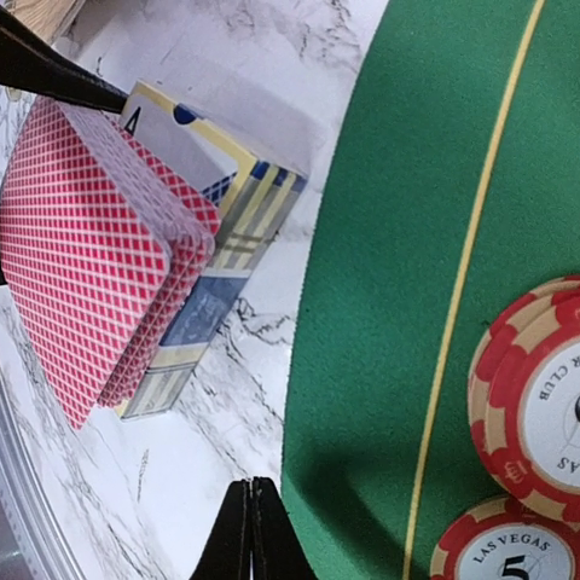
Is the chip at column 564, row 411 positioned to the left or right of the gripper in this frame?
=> Right for the chip at column 564, row 411.
